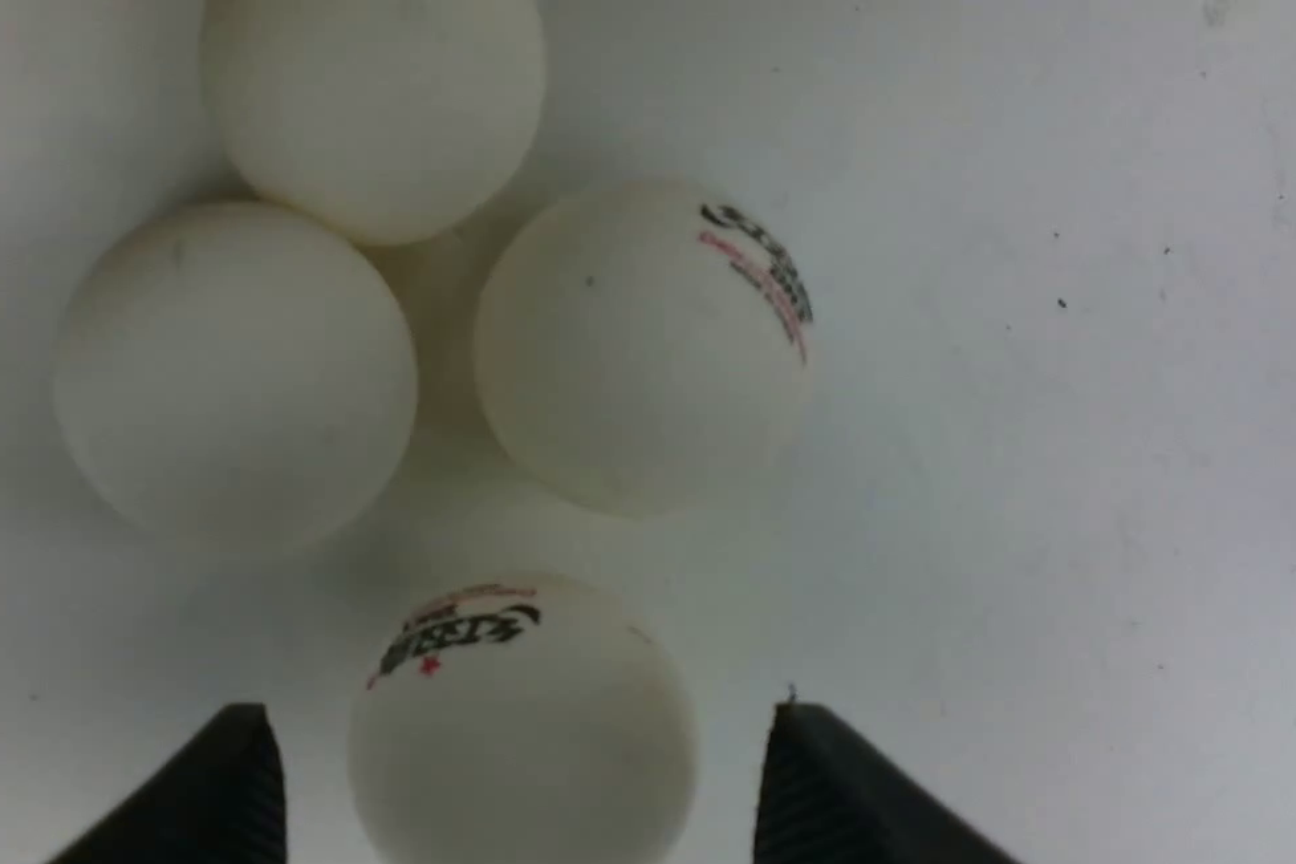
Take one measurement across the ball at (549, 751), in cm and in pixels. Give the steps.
Actual size ≈ 3.7 cm
Endpoints: (349, 751), (695, 751)
Apparent size = 695 − 349 = 346 px
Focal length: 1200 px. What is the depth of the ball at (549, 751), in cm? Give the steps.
Distance = focal length × actual size ÷ apparent size = 1200 × 3.7 ÷ 346 = 12.8 cm
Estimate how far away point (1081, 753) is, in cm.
16.6
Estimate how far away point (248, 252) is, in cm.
12.7
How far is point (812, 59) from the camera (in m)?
0.17
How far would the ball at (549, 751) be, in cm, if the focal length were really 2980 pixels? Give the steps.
Distance = focal length × actual size ÷ apparent size = 2980 × 3.7 ÷ 346 = 31.9 cm
